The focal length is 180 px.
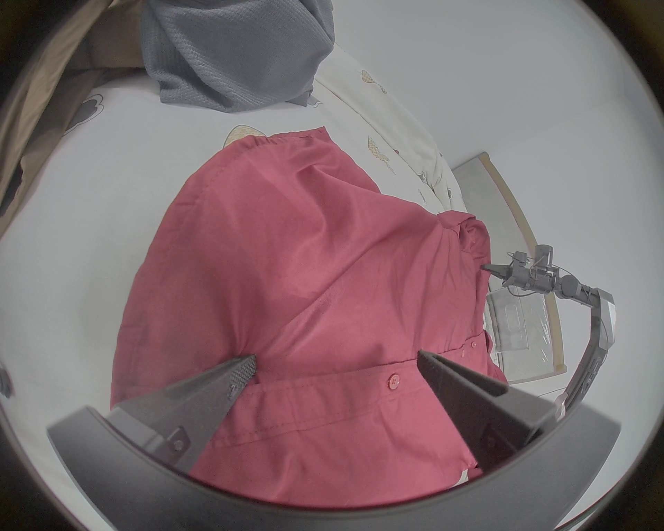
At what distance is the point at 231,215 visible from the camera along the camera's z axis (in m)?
0.073

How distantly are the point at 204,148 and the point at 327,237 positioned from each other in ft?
0.320

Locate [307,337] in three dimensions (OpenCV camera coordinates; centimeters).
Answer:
(-1.2, 3.4, 8.2)

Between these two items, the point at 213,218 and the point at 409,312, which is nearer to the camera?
the point at 213,218

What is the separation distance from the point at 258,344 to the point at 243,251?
0.041 metres

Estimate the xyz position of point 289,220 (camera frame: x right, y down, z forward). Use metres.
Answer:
(-0.021, -0.023, 0.087)

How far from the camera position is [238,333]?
0.216ft

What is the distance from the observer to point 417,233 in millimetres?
197

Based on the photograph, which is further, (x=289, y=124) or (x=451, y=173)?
(x=451, y=173)

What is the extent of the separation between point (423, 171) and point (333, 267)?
56.3cm

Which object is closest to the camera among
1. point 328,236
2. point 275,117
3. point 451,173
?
point 328,236

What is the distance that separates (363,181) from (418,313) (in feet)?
0.492

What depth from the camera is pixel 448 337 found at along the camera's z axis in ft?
0.638

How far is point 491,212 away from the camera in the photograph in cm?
89.3

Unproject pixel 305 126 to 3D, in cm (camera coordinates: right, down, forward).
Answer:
(-2.9, -15.5, 16.6)

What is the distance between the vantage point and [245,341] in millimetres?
68

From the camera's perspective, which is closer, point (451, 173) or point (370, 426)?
point (370, 426)

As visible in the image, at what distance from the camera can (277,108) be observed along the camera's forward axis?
146 mm

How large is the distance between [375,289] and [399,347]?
53 mm

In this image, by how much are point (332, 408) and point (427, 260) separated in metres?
0.196

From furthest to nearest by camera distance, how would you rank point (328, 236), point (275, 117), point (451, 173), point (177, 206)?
point (451, 173) → point (275, 117) → point (328, 236) → point (177, 206)

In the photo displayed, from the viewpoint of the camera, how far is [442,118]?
0.734 metres

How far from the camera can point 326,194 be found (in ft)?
0.371
